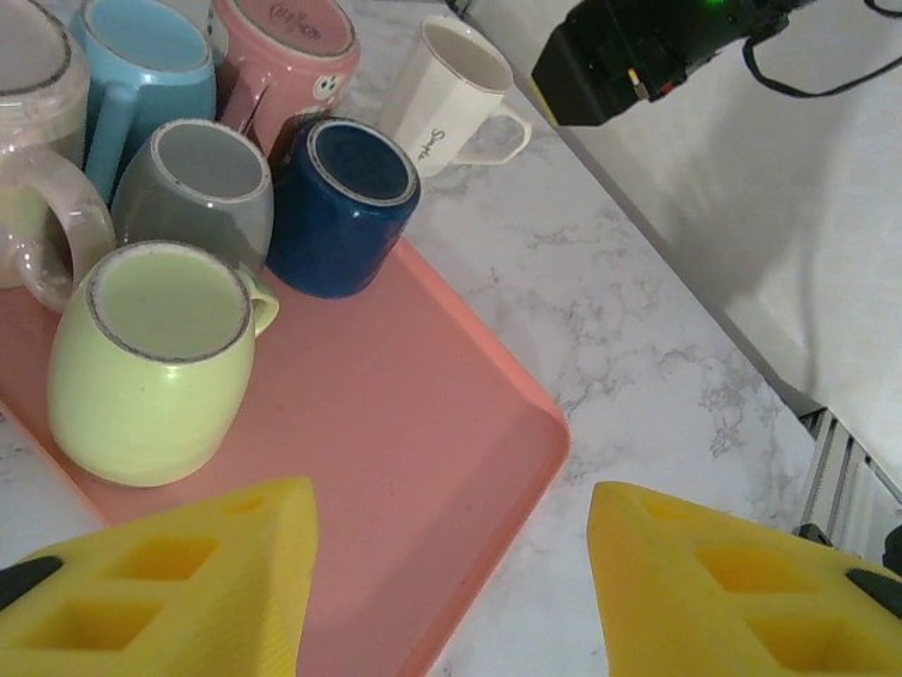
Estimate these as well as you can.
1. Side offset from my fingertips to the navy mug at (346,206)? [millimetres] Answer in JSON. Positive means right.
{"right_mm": -64}
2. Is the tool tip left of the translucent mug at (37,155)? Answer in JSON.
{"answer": false}
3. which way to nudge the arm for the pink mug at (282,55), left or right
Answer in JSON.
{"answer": "left"}
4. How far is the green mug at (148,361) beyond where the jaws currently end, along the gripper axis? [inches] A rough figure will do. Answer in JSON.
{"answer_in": 4}
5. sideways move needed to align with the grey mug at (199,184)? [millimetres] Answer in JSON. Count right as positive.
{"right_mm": -115}
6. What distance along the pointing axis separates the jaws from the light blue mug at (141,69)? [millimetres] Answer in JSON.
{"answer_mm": 215}
